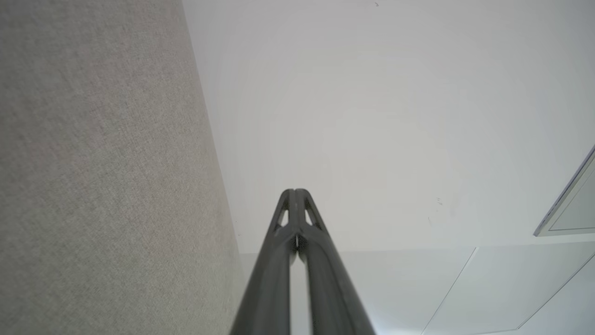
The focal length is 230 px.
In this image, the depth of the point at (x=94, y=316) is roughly 15.2 cm.
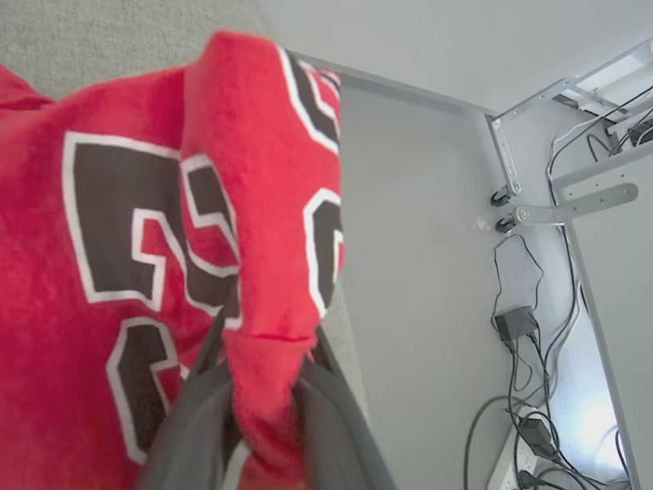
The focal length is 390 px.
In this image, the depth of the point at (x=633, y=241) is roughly 64.2 cm.
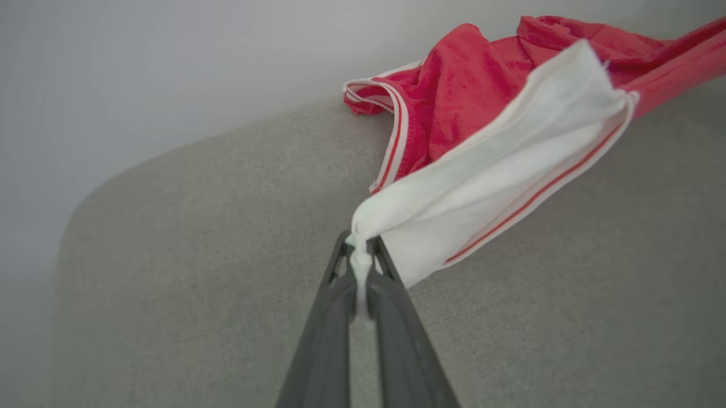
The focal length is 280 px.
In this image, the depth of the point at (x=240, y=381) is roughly 20.5 cm.
